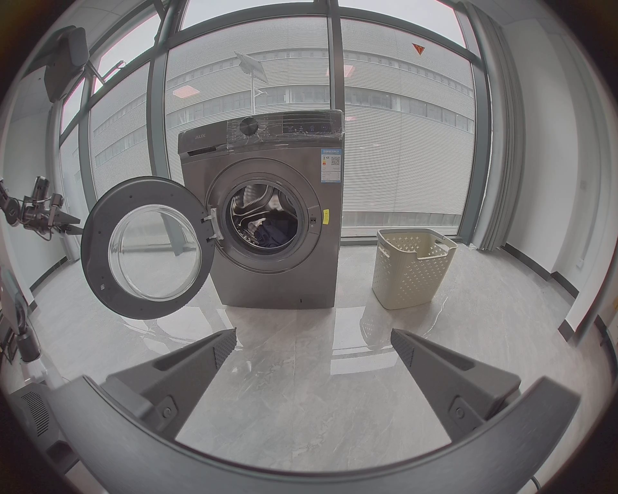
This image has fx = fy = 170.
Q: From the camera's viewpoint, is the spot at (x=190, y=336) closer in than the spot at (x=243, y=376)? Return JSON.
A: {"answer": false}
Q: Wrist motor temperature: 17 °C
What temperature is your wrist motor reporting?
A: My wrist motor is reporting 17 °C.
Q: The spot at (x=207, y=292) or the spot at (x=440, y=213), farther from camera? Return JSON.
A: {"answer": "spot at (x=440, y=213)"}
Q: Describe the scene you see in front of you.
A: A dark grey front-loading washing machine stands on a shiny tiled floor with its round door swung open. A pale perforated basket sits to its right, and tall windows behind look out on another building. Two dark gripper jaws reach in from the bottom of the view.
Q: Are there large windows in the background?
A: Yes, there are large windows in the background.
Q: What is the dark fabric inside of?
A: The dark fabric is inside the drum of the washing machine.
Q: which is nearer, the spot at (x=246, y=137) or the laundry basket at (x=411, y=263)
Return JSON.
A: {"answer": "spot at (x=246, y=137)"}
